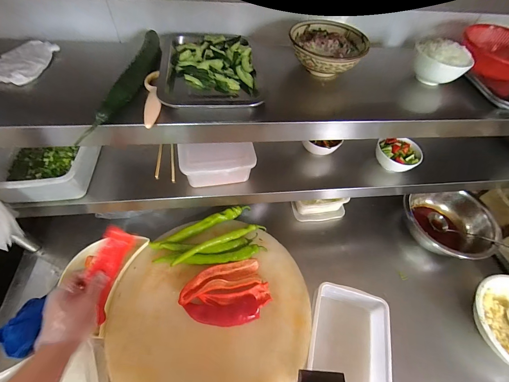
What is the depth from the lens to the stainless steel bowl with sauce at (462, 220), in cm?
80.7
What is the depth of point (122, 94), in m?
0.44
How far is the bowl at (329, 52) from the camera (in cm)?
53.2
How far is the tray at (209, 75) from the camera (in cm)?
50.9
